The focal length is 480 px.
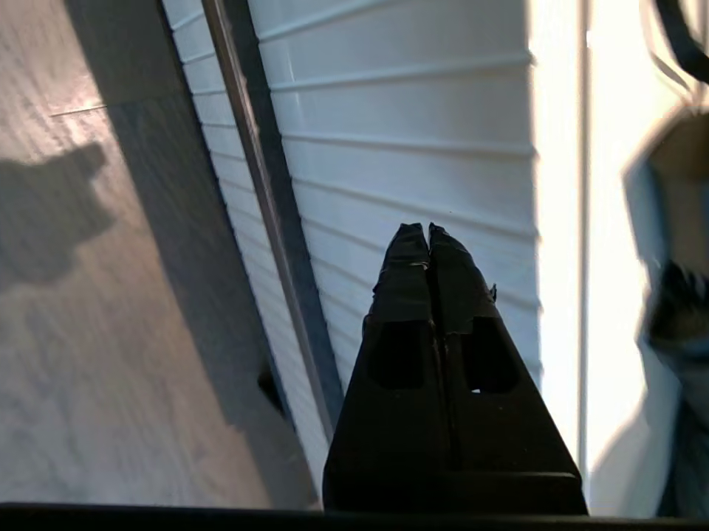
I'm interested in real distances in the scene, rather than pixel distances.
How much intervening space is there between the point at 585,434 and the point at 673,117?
104 millimetres

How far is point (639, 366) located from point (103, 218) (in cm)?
44.7

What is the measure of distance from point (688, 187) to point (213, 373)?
510 millimetres

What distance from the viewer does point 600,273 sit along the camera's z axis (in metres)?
0.133

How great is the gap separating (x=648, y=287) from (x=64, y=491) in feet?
1.822

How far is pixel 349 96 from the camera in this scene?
0.166 meters

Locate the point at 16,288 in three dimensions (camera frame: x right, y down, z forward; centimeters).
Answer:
(-29.2, 2.0, 42.6)

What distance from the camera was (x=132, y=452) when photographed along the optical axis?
0.515 meters

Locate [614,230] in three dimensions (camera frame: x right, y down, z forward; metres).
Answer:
(0.074, -0.010, 0.131)

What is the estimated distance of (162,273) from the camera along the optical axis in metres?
0.489

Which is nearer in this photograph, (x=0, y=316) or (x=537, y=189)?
(x=537, y=189)

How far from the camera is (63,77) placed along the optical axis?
1.338 ft

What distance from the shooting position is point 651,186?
0.445 ft

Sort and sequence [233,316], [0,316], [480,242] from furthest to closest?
[233,316] → [0,316] → [480,242]

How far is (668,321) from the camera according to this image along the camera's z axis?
0.155 m

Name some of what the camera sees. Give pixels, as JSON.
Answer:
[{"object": "bar", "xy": [261, 185]}]

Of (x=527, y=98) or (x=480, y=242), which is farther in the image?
(x=480, y=242)

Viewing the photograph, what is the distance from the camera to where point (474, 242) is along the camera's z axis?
139mm
